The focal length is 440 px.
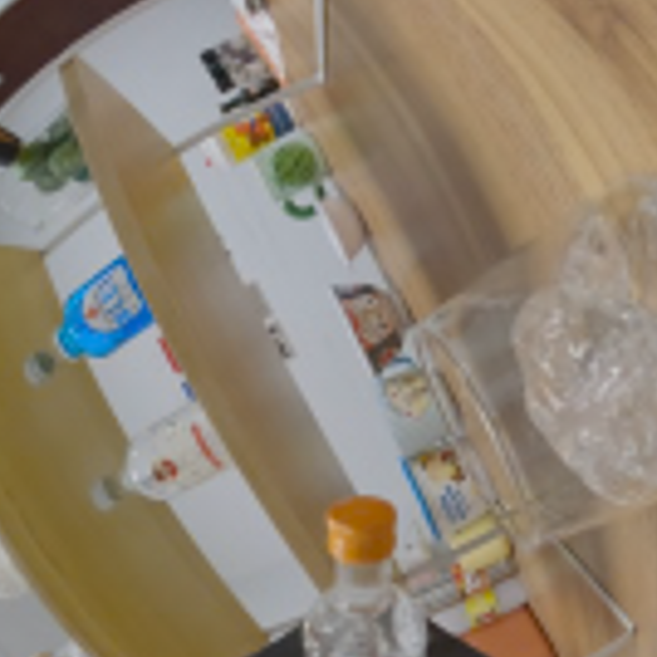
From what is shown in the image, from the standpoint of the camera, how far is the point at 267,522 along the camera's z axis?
2.08 meters

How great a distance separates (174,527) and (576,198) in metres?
0.40

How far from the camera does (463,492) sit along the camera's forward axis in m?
0.55

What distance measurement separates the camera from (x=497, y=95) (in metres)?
0.14

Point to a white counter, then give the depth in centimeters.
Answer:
(321, 345), 202.4 centimeters

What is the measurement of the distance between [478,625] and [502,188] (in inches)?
30.34

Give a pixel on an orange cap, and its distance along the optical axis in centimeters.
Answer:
[360,527], 8.2 centimeters

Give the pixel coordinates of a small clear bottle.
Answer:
[365, 630]

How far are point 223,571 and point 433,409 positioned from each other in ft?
6.93

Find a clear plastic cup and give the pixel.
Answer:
[654,350]

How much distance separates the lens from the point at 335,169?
560 mm

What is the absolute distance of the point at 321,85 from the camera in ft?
1.24

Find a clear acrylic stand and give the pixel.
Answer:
[502,482]

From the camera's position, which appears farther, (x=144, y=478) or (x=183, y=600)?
(x=183, y=600)

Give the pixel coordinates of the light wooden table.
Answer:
(541, 66)

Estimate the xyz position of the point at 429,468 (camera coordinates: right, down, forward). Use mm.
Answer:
(142, 195, 570)

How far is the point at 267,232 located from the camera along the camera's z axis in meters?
2.00

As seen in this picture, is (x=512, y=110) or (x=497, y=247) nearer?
(x=512, y=110)

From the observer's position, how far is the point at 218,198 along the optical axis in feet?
6.54

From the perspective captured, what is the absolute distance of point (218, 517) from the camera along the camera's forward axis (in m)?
2.08

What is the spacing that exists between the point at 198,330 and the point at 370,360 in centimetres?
40.2

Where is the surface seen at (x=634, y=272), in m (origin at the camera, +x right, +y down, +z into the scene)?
(0.060, -0.015, 0.069)

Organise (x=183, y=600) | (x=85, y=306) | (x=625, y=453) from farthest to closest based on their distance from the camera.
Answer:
(x=183, y=600)
(x=85, y=306)
(x=625, y=453)
